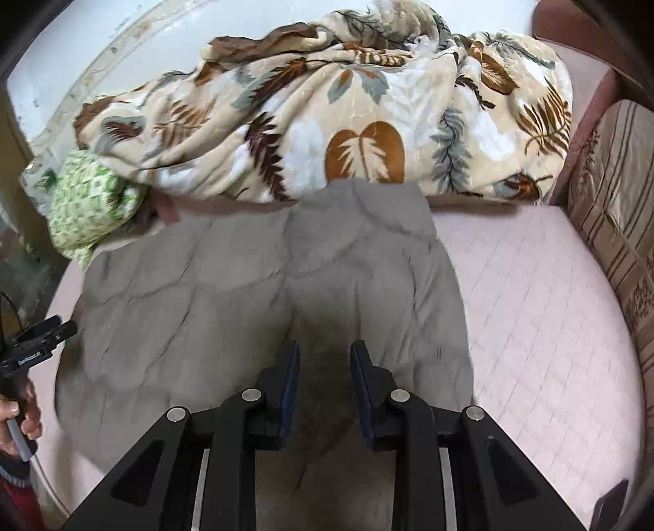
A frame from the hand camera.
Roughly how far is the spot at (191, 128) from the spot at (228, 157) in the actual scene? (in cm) I get 11.7 centimetres.
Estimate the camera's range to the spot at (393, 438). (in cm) The camera is 6.3 centimetres from the spot at (393, 438).
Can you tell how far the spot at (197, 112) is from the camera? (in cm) Looks like 33.4 centimetres.
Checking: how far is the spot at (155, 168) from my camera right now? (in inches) Its depth is about 12.4 inches.
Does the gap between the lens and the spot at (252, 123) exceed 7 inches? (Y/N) Y
